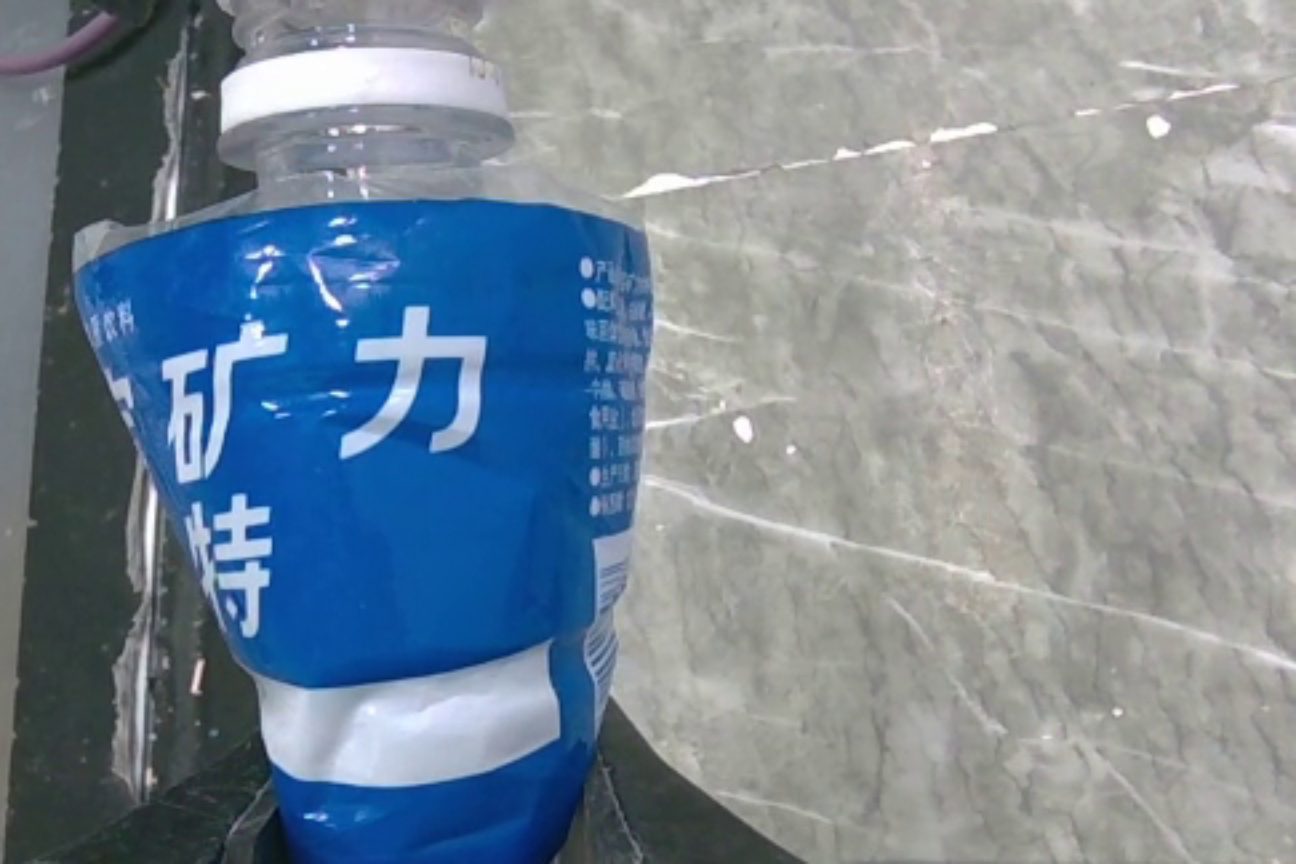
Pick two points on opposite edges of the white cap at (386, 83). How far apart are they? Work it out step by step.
Actual size ≈ 2.8 cm
Endpoints: (223, 93), (499, 77)
Size in pixels = sqrt((499 - 223)^2 + (93 - 77)^2) = 276 px
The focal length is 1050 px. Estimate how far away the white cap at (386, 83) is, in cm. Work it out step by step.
Depth = focal length * actual size / size in pixels = 1050 * 2.8 / 276 = 10.7 cm
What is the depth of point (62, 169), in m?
0.409
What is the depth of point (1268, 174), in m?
0.283
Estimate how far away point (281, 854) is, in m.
0.101
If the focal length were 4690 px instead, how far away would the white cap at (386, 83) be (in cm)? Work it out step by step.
Depth = focal length * actual size / size in pixels = 4690 * 2.8 / 276 = 47.6 cm
